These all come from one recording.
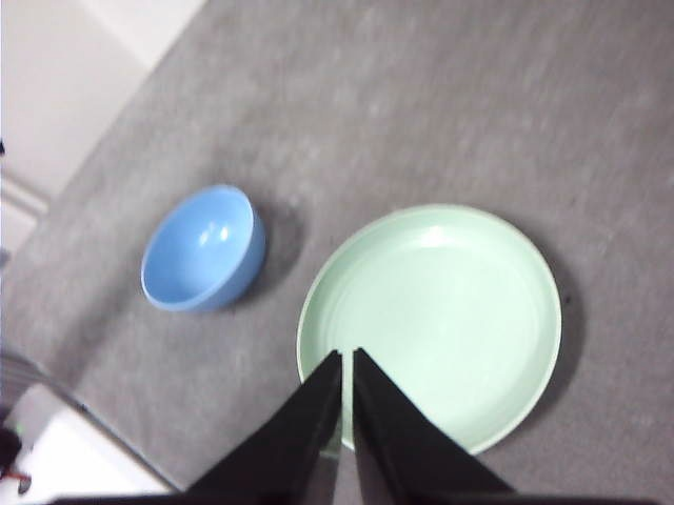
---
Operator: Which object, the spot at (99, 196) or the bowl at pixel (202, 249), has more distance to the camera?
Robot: The spot at (99, 196) is the farther one.
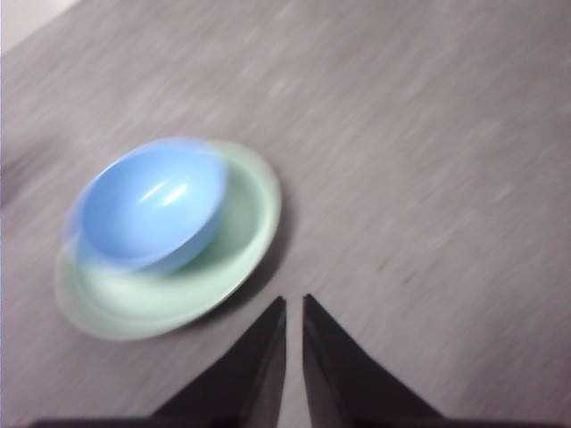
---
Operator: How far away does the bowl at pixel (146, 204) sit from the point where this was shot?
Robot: Around 41.2 cm.
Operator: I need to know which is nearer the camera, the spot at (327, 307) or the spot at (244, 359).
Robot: Closer: the spot at (244, 359)
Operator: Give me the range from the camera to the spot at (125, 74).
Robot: About 59.5 cm.
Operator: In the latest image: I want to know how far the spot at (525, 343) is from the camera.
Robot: 29.0 cm.
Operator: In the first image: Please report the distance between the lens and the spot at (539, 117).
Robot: It's about 41.8 cm away.
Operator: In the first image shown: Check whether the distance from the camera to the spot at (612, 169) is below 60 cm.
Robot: Yes.
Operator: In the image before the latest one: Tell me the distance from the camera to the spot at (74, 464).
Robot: Its depth is about 47.3 cm.
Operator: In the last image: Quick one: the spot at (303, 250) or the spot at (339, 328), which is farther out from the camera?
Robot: The spot at (303, 250) is more distant.
